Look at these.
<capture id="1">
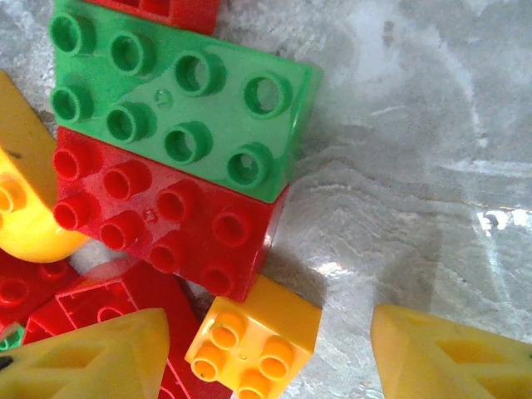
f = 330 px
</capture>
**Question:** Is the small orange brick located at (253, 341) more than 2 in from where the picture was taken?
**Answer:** Yes

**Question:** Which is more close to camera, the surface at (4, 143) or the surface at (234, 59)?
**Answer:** Looks like the surface at (234, 59).

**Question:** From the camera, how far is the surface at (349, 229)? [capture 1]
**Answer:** Maybe 3.7 in.

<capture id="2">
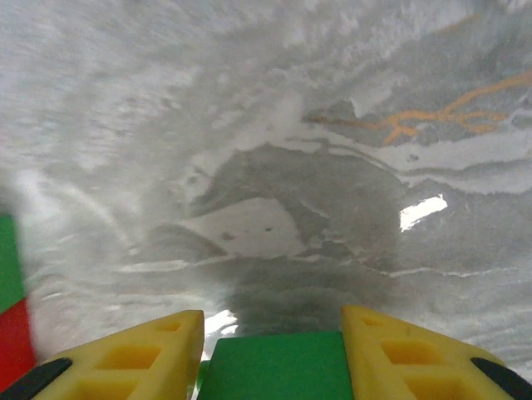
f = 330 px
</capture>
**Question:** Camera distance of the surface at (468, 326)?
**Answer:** It's roughly 3.9 in from the lens.

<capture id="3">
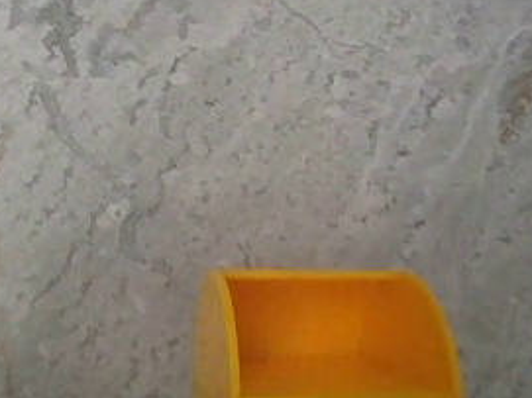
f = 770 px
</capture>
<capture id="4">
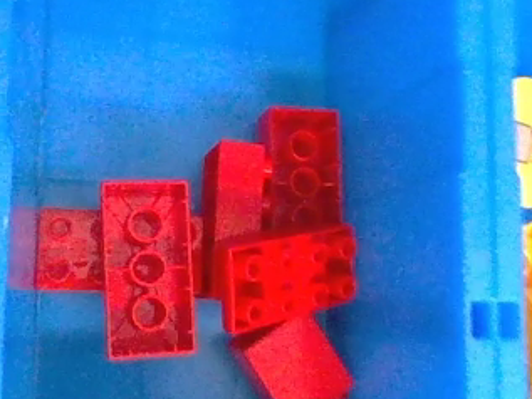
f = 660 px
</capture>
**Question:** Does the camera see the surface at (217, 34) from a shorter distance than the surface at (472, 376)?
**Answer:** No

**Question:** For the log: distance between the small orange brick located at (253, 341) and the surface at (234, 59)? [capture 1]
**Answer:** Approximately 3.0 in.

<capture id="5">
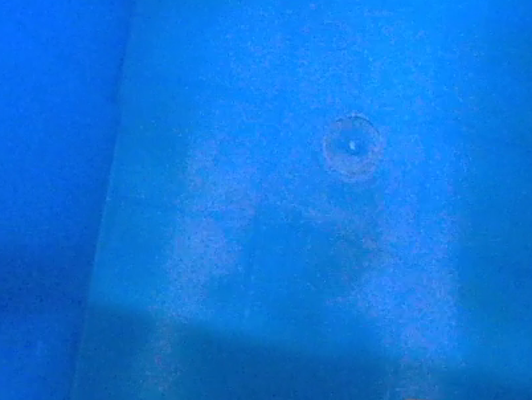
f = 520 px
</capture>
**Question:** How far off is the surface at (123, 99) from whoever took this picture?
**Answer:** 5.6 in, roughly.

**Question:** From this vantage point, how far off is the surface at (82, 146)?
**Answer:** 4.9 in from the camera.

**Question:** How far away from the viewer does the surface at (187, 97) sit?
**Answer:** Approximately 5.6 in.

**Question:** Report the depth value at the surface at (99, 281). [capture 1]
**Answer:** Somewhere near 4.0 in.

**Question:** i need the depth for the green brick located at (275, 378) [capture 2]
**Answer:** Depth: 3.3 in.

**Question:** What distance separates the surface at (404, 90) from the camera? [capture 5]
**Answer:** The camera is 5.5 in from the surface at (404, 90).

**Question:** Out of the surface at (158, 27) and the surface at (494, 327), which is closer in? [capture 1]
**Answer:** The surface at (158, 27) is closer to the camera.

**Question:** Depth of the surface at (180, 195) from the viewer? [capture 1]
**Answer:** 3.1 in or so.

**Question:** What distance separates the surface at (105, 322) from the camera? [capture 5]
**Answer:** The surface at (105, 322) sits about 5.4 in away.

